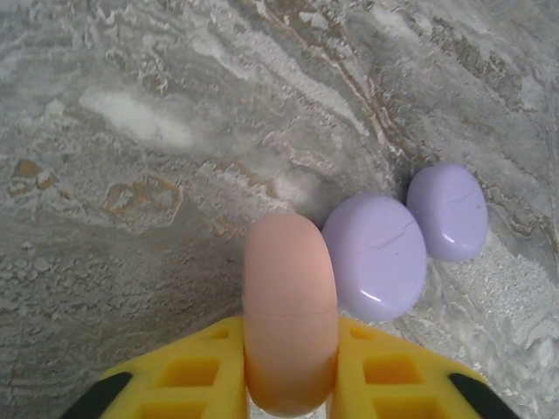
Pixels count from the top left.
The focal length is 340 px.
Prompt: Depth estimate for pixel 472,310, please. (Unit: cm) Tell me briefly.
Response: About 18.6 centimetres.

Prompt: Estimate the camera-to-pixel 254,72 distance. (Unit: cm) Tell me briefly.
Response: Depth: 13.3 centimetres.

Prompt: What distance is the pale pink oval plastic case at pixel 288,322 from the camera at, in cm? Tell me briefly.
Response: The depth is 6.5 centimetres.

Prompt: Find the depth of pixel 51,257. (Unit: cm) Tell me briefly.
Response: 8.8 centimetres.

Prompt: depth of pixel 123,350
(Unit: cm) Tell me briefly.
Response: 9.3 centimetres, roughly.

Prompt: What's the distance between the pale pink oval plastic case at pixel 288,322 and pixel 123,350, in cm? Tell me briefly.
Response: roughly 5.5 centimetres

